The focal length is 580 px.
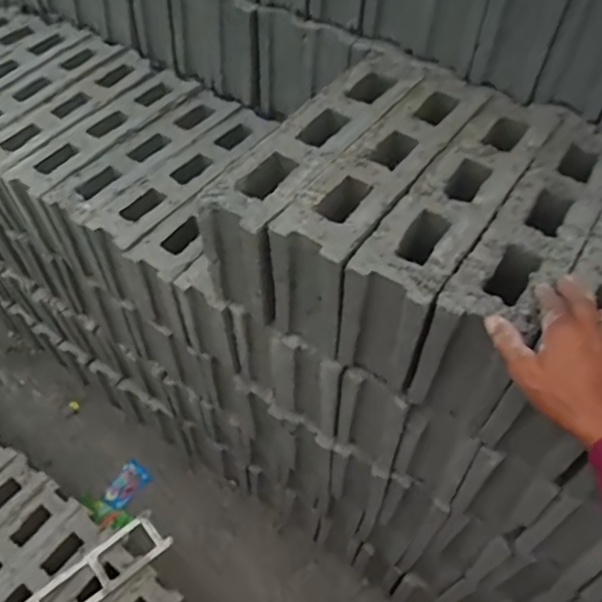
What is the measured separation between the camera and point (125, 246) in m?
0.909

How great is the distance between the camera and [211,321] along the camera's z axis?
90.1 cm

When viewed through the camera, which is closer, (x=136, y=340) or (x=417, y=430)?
(x=417, y=430)

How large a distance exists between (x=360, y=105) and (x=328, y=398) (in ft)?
1.341

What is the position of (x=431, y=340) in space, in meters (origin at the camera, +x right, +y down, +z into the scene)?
(0.141, 0.042, 0.624)

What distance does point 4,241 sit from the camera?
50.15 inches

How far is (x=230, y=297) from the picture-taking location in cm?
81.2

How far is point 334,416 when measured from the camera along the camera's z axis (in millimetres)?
864

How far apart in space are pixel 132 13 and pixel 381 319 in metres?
0.903

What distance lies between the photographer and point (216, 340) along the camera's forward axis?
0.950 m

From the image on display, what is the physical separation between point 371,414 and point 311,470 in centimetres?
28.5

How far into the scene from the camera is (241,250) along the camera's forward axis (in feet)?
2.283

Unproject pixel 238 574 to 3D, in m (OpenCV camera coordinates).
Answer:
(-0.142, 0.626, 1.326)

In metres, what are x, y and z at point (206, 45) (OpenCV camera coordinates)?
(-0.183, -0.492, 1.116)

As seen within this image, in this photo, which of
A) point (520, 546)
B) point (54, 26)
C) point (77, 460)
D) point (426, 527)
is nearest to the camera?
point (520, 546)

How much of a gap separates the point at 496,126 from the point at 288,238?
0.345 m

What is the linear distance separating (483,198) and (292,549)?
1.041 metres

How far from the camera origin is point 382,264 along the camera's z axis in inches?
24.14

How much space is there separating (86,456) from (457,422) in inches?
48.05

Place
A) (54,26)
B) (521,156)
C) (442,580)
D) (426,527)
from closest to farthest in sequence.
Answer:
(521,156)
(426,527)
(442,580)
(54,26)

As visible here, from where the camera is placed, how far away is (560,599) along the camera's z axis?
846 mm

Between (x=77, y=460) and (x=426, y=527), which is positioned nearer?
(x=426, y=527)

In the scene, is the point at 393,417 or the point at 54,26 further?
the point at 54,26
